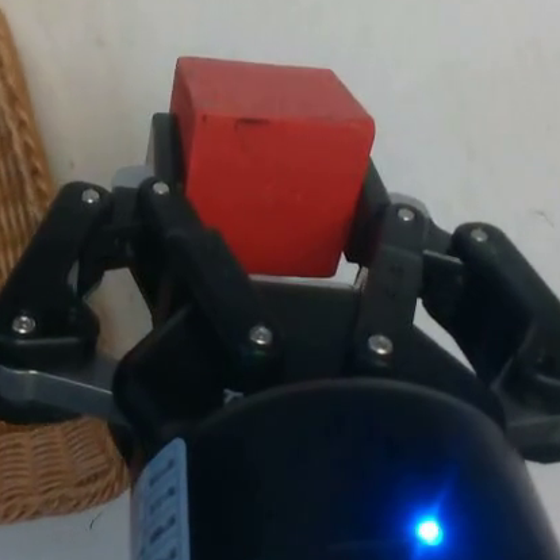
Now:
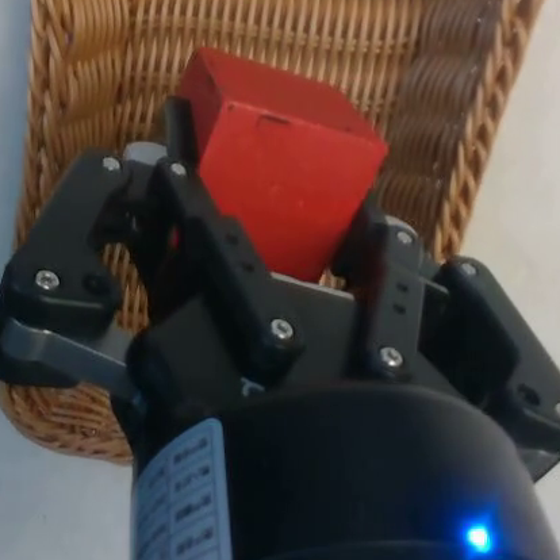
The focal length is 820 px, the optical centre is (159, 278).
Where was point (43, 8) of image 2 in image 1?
out of view
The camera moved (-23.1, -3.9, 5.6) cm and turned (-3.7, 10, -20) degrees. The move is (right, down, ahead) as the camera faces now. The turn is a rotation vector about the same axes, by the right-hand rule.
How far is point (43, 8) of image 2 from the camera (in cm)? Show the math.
Match in image 1: out of view, so can't triangulate
Estimated depth ≈ 32.6 cm
